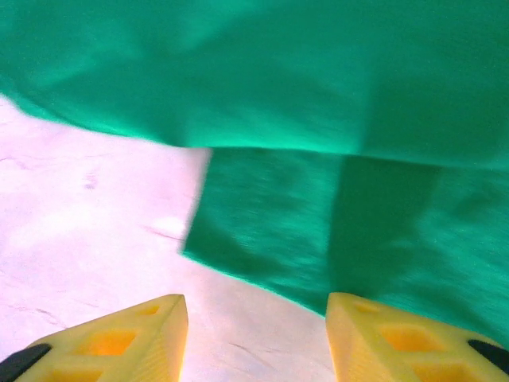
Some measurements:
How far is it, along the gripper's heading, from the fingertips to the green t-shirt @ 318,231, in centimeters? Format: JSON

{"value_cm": 1.1}

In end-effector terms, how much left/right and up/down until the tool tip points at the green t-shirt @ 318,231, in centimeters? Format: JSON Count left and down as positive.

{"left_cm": -1.9, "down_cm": -2.1}

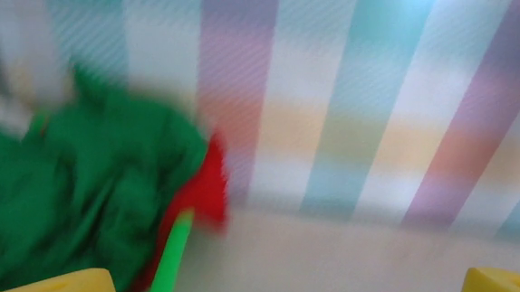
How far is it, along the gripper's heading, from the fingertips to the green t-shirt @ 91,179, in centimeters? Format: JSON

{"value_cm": 25.4}

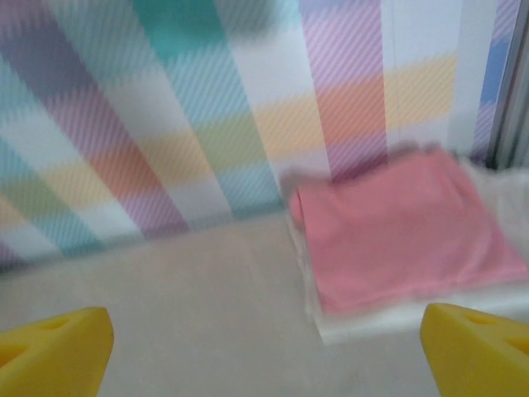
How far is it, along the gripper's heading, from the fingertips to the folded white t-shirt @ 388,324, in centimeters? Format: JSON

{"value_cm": 18.7}

